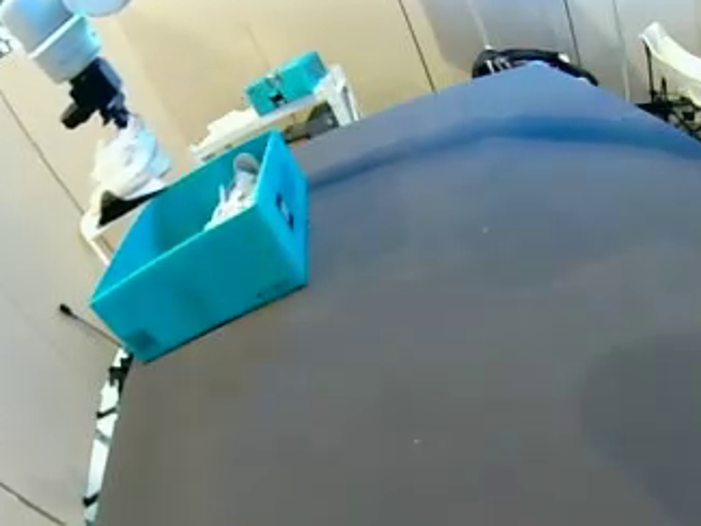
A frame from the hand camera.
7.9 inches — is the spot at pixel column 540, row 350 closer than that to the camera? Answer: No.
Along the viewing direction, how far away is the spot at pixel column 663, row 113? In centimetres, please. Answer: 193.1 centimetres.
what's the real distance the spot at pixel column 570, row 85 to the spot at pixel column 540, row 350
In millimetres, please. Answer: 764 millimetres.
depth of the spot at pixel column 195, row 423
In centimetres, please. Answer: 50.4 centimetres.
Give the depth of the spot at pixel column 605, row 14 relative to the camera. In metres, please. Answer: 1.859 metres.
